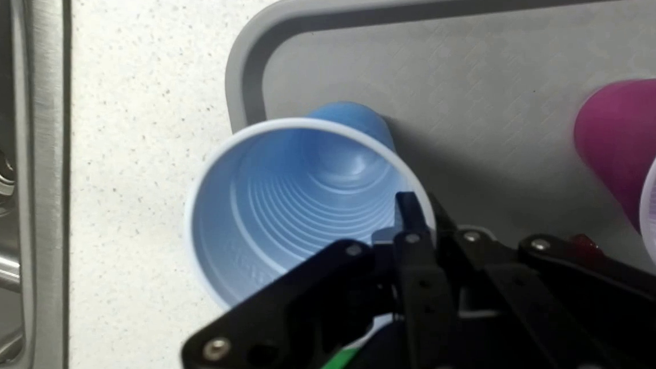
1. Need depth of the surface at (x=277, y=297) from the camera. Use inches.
~4.0 in
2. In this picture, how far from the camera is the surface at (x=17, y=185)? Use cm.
~35.1 cm
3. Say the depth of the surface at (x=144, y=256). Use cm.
~35.1 cm
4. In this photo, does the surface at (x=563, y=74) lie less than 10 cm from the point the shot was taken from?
no
